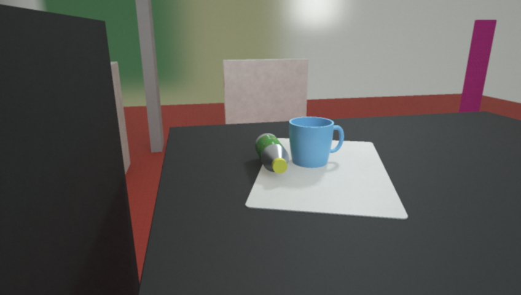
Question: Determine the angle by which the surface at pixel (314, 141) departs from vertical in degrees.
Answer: 3

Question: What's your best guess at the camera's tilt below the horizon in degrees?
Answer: 18

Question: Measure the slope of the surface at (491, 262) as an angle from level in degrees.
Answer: 0

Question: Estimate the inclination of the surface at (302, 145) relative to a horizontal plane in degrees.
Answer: 86

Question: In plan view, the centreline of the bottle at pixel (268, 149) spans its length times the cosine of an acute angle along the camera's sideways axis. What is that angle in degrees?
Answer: 80

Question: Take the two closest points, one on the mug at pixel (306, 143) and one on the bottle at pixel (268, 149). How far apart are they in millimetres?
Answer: 16

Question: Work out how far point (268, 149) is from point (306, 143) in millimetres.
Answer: 86

